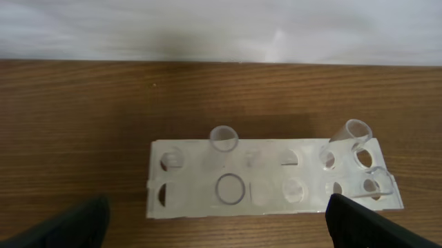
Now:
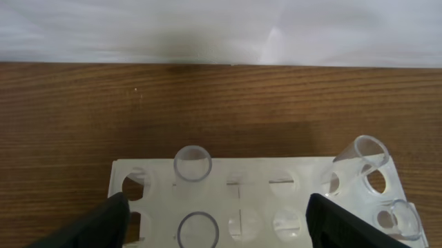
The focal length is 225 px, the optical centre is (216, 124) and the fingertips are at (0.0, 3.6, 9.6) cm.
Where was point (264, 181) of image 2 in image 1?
[274, 159]
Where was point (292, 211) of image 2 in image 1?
[297, 181]
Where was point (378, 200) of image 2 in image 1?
[364, 172]
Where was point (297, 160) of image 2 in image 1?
[300, 141]
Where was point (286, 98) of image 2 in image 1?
[289, 93]
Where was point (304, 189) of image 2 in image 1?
[307, 165]
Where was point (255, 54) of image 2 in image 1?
[260, 53]
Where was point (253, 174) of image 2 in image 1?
[265, 153]
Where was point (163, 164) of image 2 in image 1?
[193, 144]
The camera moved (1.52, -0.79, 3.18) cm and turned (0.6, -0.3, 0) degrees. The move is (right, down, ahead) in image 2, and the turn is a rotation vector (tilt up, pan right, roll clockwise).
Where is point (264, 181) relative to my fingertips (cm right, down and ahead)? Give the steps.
Match in image 1: (274, 159)
Lens distortion: small
Without the rotation = (274, 159) rotated by (-0.6, 0.3, 0) degrees = (275, 161)
Shift in y = 161 − 181 = -20 px
Pixels from centre = 161 − 124 = 37 px
Depth = (focal length × move down − pixels from centre × move ahead) / shift = (225 × (-0.79) − 37 × 3.18) / (-20) = (-177.75 − 117.66) / (-20) = -295.41 / (-20) = 14.8 cm
Right of the camera = (x − centre x) × depth / focal length = (264 − 216) × 14.8 / 225 = 3.2 cm
Down from the camera = (y − centre y) × depth / focal length = (181 − 124) × 14.8 / 225 = 3.7 cm
Offset = (right, down, depth) − fingertips = (3.2, 3.7, 14.8) − (0.0, 3.6, 9.6) = (3.2, 0.1, 5.2) cm
Would closing now pinch that exact spot? no
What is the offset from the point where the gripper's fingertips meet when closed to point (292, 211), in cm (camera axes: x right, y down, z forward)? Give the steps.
Match in image 1: (297, 181)
Lens distortion: small
Without the rotation = (297, 181) rotated by (-0.6, 0.3, 0) degrees = (299, 184)
Shift in y = 184 − 211 = -27 px
Pixels from centre = 184 − 124 = 60 px
Depth = (focal length × move down − pixels from centre × move ahead) / shift = (225 × (-0.79) − 60 × 3.18) / (-27) = (-177.75 − 190.8) / (-27) = -368.55 / (-27) = 13.7 cm
Right of the camera = (x − centre x) × depth / focal length = (292 − 216) × 13.7 / 225 = 4.6 cm
Down from the camera = (y − centre y) × depth / focal length = (211 − 124) × 13.7 / 225 = 5.3 cm
Offset = (right, down, depth) − fingertips = (4.6, 5.3, 13.7) − (0.0, 3.6, 9.6) = (4.6, 1.7, 4.1) cm
Would closing now pinch that exact spot? no
